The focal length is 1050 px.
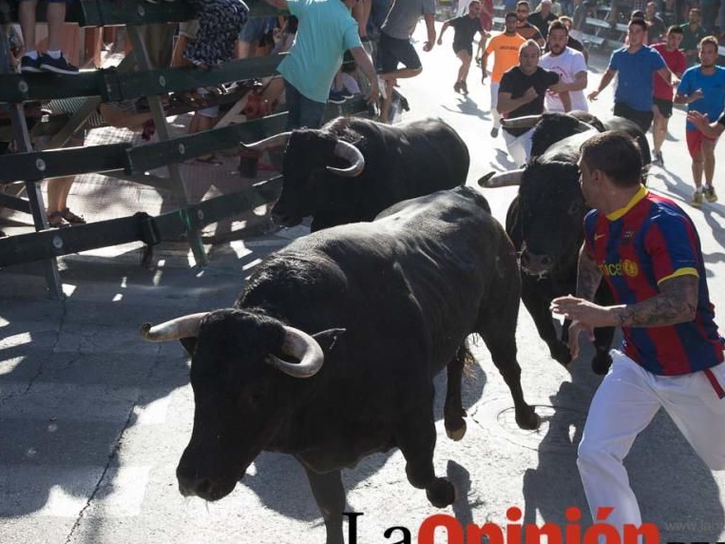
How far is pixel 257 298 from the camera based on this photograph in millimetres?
4584

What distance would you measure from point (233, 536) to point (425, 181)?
14.7 feet

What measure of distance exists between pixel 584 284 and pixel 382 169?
141 inches

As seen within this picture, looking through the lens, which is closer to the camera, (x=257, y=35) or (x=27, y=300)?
(x=27, y=300)

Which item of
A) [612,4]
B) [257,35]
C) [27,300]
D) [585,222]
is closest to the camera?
[585,222]

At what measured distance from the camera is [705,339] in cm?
484

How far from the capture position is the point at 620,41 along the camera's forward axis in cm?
3041

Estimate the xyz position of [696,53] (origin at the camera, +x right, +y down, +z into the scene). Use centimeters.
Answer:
(804, -524, 2504)

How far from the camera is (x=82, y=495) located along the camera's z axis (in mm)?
5705

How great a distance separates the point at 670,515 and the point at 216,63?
20.0 ft

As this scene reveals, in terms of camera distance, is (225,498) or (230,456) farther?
(225,498)

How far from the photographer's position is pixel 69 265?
9646 mm

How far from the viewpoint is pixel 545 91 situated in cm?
1272

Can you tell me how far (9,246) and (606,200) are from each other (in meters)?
5.03

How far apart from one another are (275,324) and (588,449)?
1617 mm

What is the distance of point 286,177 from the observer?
333 inches

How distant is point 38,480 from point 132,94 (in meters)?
4.16

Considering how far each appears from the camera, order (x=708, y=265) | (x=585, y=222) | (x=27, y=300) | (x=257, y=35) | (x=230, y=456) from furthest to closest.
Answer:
(x=257, y=35)
(x=708, y=265)
(x=27, y=300)
(x=585, y=222)
(x=230, y=456)

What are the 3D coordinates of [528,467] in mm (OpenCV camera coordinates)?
(993, 1166, 6241)

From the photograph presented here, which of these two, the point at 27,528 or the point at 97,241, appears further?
the point at 97,241

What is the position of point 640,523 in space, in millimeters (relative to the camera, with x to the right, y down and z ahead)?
(1335, 1205, 5007)

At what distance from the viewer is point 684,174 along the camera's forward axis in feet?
50.8

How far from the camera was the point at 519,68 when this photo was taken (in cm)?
1275
